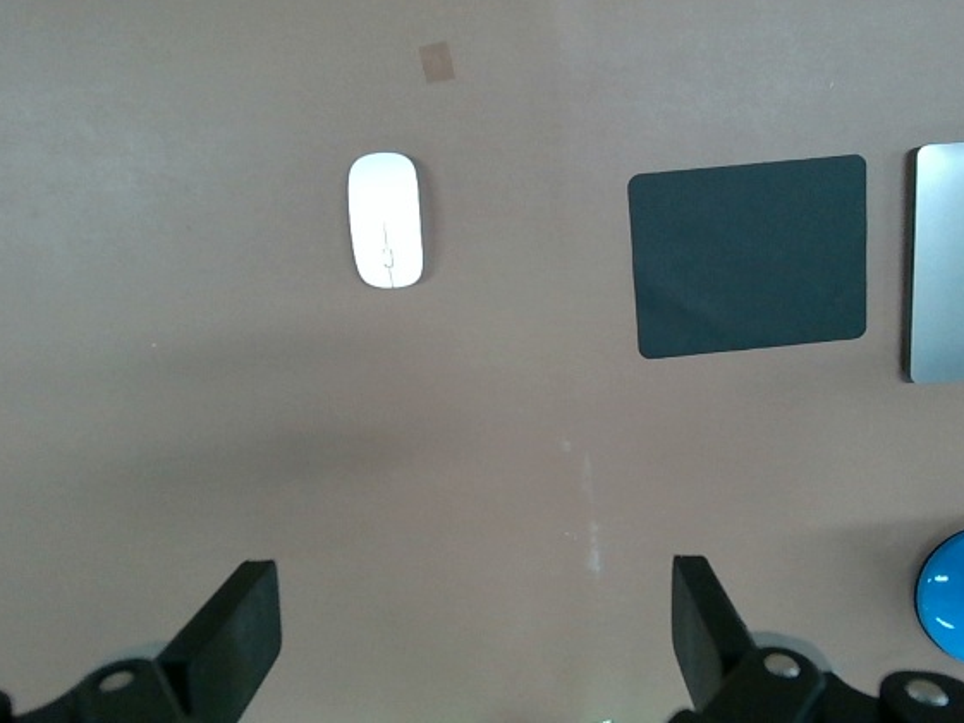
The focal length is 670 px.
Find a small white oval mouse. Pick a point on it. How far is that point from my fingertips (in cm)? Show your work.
Where the fingertips would meet: pixel (479, 569), depth ≈ 16.4 cm
Small white oval mouse: pixel (384, 189), depth ≈ 56.0 cm
Forward = object depth − fingertip depth = 56.0 − 16.4 = 39.6 cm
Right of the fingertips ≈ -10.5 cm
Down from the fingertips ≈ -17.0 cm
Total distance = √(forward² + right² + down²) = √(39.6² + (-10.5)² + (-17.0)²) = 44.4 cm
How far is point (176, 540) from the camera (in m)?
0.618
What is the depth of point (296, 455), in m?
0.606
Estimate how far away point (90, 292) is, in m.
0.573
